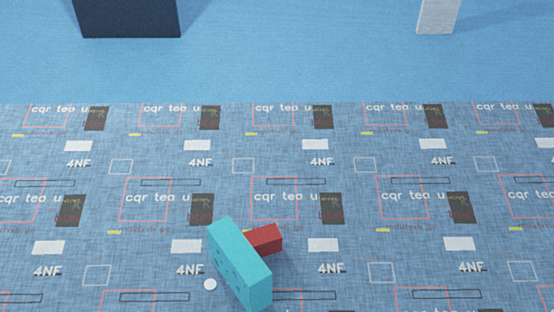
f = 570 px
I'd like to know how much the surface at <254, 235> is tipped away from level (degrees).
~0 degrees
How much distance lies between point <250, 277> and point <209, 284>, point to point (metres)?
~0.138m
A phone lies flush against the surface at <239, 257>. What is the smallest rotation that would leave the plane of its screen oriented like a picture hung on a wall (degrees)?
~90 degrees
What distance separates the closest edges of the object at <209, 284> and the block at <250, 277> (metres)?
~0.016m
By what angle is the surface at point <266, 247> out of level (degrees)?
~89 degrees
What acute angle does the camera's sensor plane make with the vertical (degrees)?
~49 degrees
